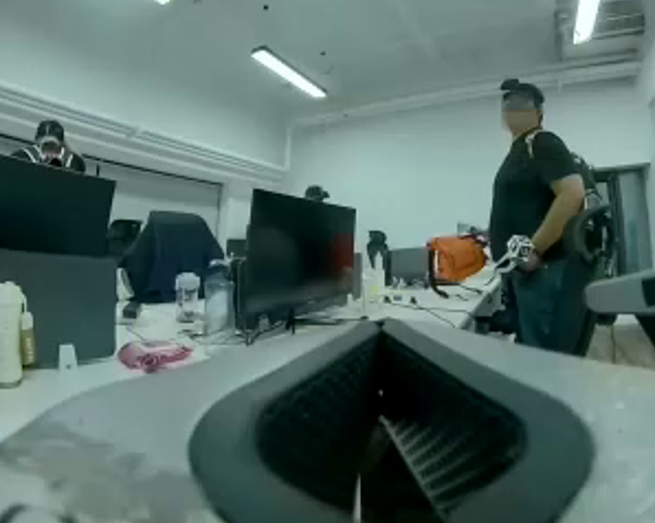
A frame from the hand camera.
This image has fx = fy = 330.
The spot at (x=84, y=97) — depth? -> The camera is 275.9cm from the spot at (x=84, y=97).
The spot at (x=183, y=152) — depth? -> The camera is 369.9cm from the spot at (x=183, y=152).
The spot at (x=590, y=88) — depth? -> The camera is 265.6cm from the spot at (x=590, y=88).
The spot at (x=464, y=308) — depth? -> The camera is 143.9cm from the spot at (x=464, y=308).
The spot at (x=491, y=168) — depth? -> The camera is 331.2cm from the spot at (x=491, y=168).
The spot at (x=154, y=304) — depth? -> The camera is 148.3cm from the spot at (x=154, y=304).
